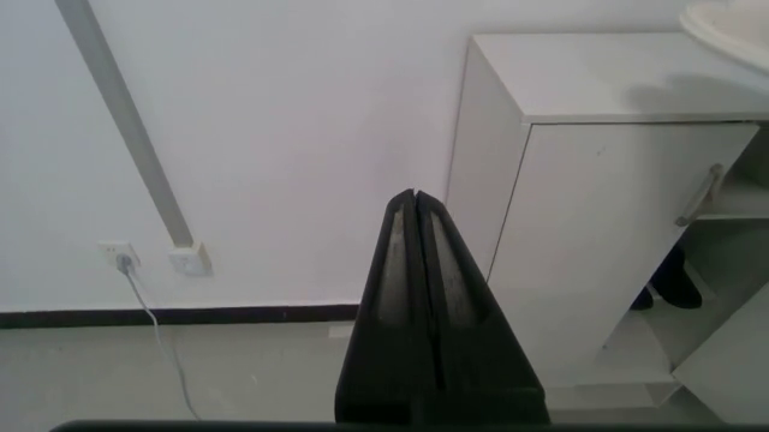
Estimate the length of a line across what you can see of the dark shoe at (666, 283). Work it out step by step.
Physical size ≈ 6.8 cm
Edges: (654, 288), (689, 275)
Size in pixels = sqrt((689 - 654)^2 + (288 - 275)^2) = 37 px
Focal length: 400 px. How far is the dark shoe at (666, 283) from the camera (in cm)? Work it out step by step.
Depth = focal length * physical size / size in pixels = 400 * 6.8 / 37 = 73.5 cm
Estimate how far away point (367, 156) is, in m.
0.666
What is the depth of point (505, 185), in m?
0.411
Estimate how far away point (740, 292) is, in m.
0.629
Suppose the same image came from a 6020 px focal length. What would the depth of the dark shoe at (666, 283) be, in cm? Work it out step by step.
Depth = focal length * physical size / size in pixels = 6020 * 6.8 / 37 = 1106.4 cm
